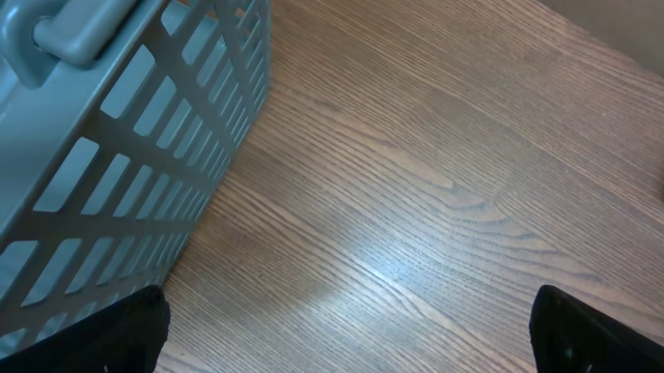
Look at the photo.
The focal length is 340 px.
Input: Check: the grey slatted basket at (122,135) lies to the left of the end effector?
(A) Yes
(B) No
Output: A
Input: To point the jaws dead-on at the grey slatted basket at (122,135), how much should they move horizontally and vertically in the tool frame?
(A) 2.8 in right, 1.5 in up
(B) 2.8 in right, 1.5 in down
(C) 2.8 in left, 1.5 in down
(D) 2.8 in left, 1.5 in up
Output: D
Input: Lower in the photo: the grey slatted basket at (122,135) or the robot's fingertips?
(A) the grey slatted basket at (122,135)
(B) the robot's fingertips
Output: B
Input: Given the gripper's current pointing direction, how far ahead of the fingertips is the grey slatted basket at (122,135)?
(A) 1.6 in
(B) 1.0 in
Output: A
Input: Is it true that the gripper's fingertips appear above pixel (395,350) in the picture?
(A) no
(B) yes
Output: B
